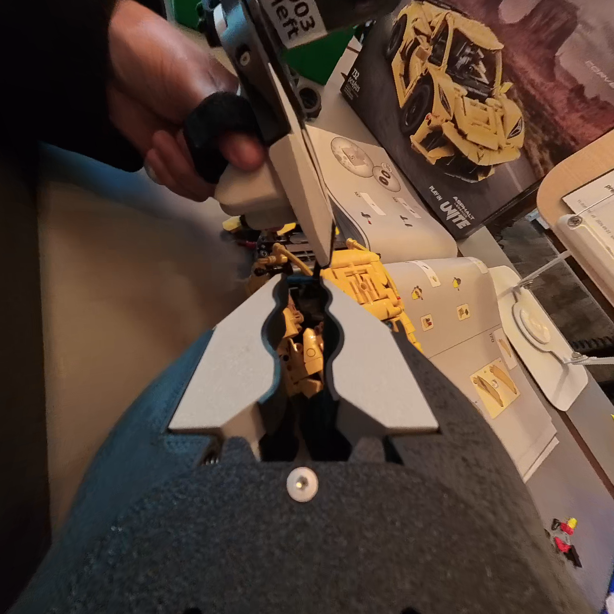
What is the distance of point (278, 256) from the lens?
0.205 m

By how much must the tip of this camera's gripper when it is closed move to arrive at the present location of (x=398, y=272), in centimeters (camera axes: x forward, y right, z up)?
(13.7, 10.4, 2.3)

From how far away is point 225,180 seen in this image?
5.71 inches

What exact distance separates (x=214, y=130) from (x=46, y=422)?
0.579 feet

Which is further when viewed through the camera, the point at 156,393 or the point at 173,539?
the point at 156,393

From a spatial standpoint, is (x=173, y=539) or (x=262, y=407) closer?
(x=173, y=539)

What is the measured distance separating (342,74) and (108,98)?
23.53 inches

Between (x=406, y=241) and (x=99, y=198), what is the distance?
323mm

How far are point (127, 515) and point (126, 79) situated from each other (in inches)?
8.43

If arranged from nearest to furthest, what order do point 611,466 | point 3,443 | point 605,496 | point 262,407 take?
point 262,407
point 3,443
point 605,496
point 611,466

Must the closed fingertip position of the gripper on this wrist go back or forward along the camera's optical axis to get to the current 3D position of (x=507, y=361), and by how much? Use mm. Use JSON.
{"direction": "forward", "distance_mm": 190}

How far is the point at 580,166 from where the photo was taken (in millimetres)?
301

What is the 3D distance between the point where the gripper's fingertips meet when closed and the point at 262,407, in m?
0.094

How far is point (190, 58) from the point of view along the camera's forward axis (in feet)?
0.467

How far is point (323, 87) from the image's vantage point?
50.2 cm

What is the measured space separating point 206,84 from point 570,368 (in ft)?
1.926

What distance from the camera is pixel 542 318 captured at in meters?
0.447

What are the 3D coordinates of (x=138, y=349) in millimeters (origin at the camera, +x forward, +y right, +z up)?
(172, -112, -28)

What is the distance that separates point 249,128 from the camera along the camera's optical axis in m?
0.129

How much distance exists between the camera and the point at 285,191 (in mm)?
131

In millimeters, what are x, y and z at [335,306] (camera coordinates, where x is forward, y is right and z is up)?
(109, 12, 0)

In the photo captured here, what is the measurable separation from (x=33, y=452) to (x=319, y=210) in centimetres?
18.6

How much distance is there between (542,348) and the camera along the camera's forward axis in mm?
393

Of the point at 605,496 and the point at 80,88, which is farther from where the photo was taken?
the point at 605,496

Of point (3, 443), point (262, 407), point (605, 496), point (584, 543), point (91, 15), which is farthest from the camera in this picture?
point (605, 496)

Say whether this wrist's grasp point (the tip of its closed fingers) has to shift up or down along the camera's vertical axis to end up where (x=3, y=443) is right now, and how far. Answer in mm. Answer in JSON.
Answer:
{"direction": "down", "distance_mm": 78}

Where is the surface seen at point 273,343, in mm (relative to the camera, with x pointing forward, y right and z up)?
(102, -13, -14)
